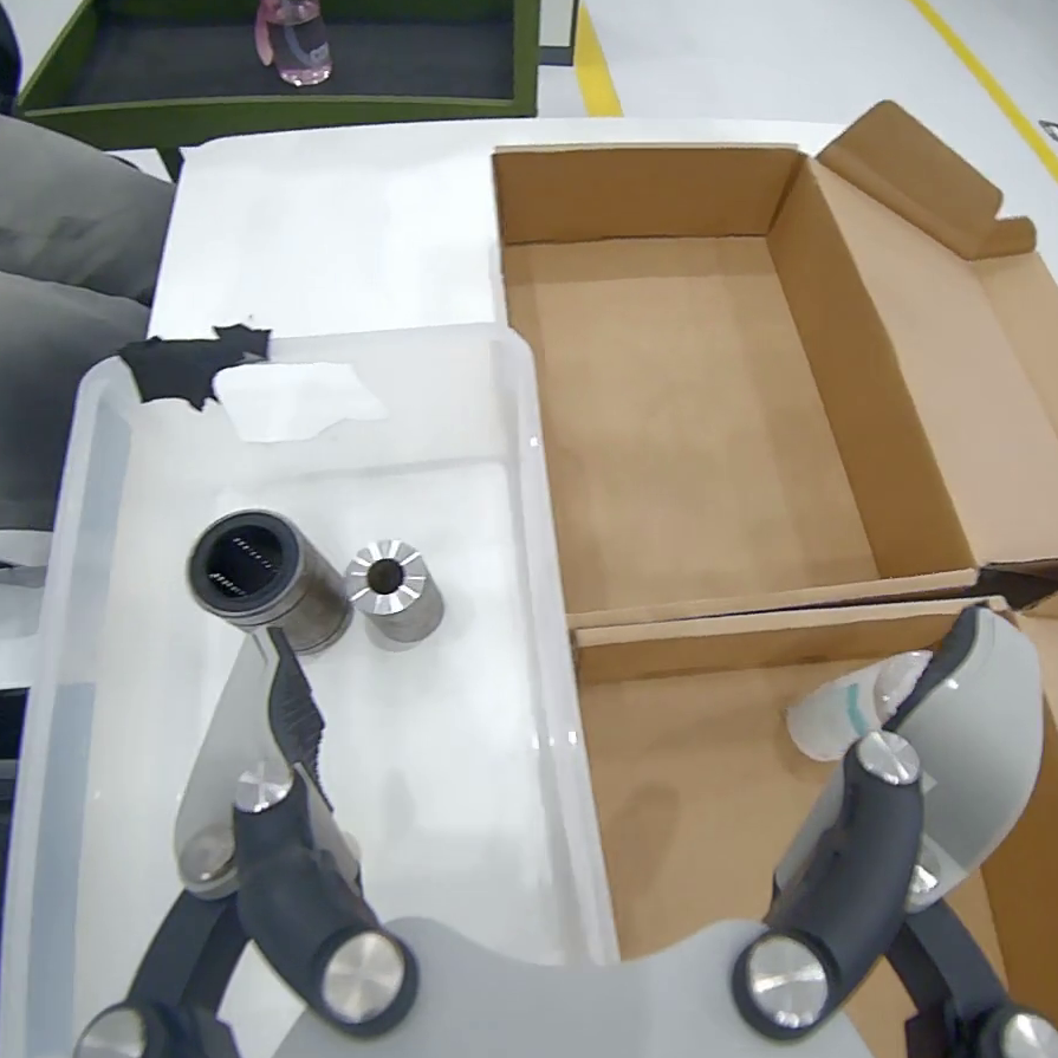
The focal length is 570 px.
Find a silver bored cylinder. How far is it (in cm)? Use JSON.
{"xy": [234, 555], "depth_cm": 26.3}
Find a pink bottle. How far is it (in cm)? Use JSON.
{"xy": [286, 30], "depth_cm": 68.9}
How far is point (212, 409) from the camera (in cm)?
27.5
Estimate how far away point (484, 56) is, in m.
0.801
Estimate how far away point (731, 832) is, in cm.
28.5
